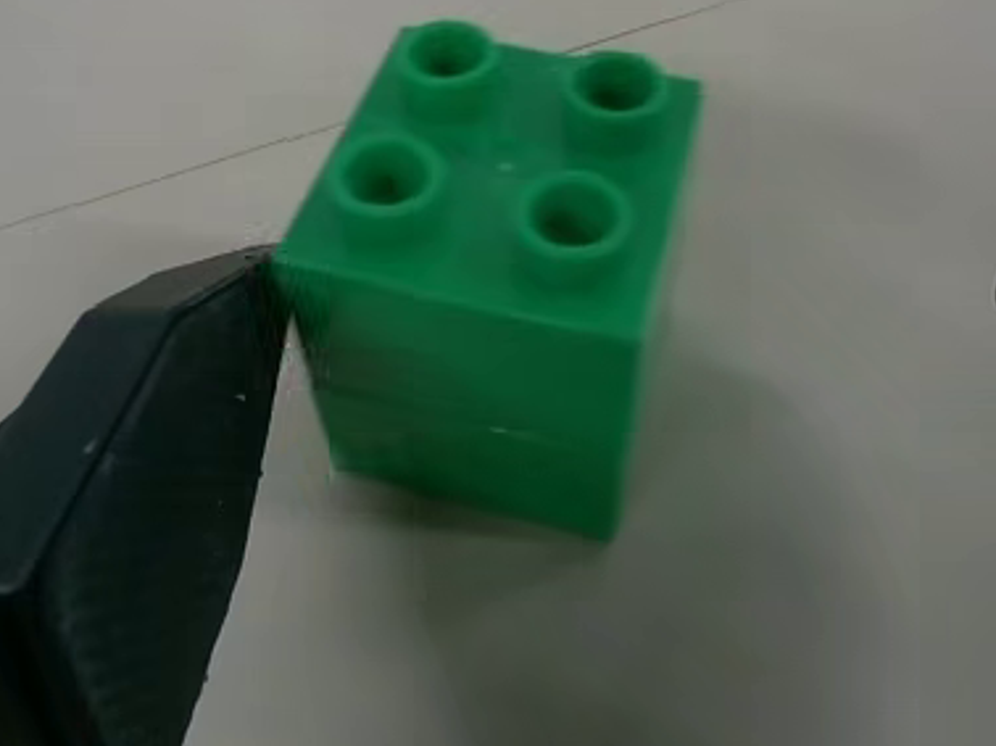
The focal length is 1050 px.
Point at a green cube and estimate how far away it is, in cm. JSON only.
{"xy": [491, 270], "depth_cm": 9.3}
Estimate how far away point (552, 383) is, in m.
0.095
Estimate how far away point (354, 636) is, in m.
0.104
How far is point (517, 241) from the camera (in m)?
0.090
